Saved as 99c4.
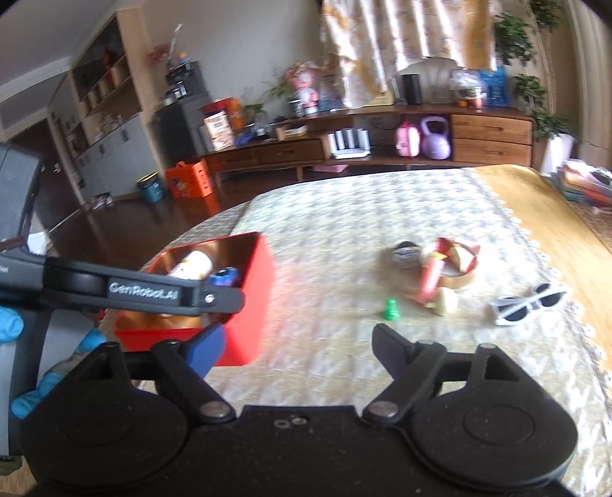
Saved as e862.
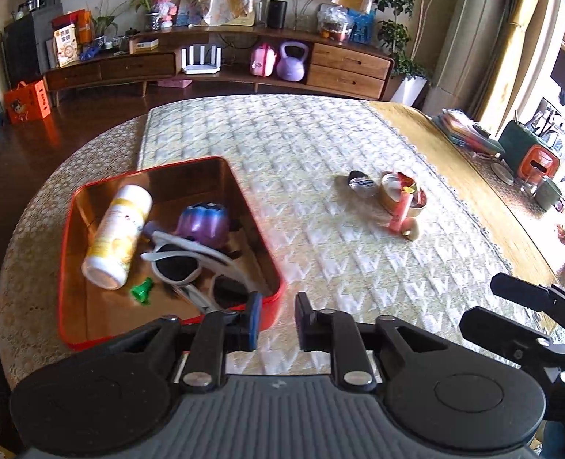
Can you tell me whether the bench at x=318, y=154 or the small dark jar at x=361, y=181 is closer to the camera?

the small dark jar

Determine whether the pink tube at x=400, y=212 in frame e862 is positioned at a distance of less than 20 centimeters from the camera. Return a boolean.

false

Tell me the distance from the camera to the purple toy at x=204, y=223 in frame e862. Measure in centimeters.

23.6 centimeters

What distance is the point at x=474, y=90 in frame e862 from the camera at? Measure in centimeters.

130.6 centimeters

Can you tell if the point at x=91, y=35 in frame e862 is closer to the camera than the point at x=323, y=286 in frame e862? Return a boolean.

false

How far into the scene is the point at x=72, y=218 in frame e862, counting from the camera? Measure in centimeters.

21.5 centimeters

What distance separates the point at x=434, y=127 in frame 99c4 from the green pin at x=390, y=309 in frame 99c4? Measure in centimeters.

155.7 centimeters

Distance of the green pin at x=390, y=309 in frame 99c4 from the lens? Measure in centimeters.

29.1 centimeters

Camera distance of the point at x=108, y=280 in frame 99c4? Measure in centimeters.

11.0 centimeters

